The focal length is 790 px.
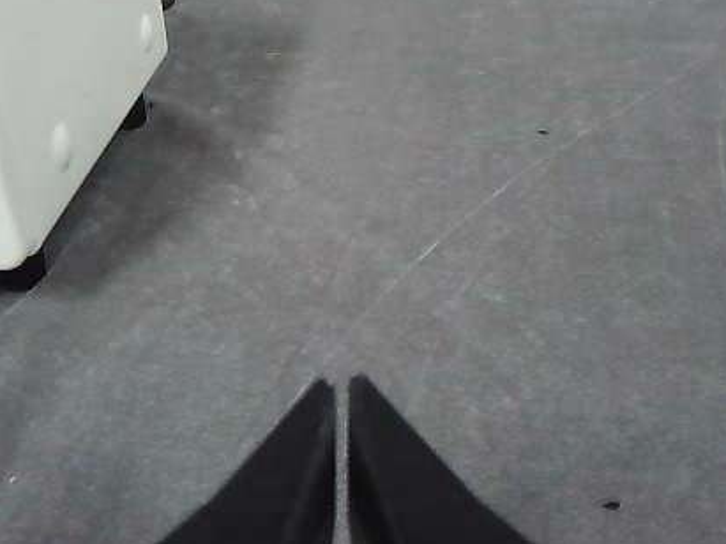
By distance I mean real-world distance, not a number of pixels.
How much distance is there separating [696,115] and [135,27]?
31.3cm

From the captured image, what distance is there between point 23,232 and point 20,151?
0.097ft

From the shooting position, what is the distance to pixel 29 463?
0.842 ft

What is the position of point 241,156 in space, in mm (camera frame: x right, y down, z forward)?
(-64, -61, 412)

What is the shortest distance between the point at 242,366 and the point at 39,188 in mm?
100

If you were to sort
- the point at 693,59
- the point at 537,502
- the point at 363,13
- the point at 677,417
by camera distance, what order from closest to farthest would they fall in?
the point at 537,502 → the point at 677,417 → the point at 693,59 → the point at 363,13

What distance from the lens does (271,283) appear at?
1.085 ft

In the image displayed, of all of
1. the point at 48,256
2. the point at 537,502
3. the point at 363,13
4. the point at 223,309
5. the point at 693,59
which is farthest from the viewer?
the point at 363,13

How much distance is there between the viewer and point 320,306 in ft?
1.051

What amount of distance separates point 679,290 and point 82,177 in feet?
0.827

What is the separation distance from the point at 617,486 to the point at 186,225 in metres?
0.210

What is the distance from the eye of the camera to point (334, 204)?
1.244 ft

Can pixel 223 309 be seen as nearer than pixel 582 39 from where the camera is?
Yes

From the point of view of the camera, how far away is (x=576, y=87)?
48.4 cm

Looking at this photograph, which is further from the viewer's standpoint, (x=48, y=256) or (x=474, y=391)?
(x=48, y=256)

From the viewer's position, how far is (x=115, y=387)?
0.930 ft

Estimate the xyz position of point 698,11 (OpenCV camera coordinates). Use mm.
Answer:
(250, -194, 592)

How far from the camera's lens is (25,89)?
0.276 meters

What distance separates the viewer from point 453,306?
0.322 meters

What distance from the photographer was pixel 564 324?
0.315m

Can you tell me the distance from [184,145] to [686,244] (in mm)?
252

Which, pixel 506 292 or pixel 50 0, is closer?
pixel 50 0

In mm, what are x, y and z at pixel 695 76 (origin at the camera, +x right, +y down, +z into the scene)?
(207, -122, 498)
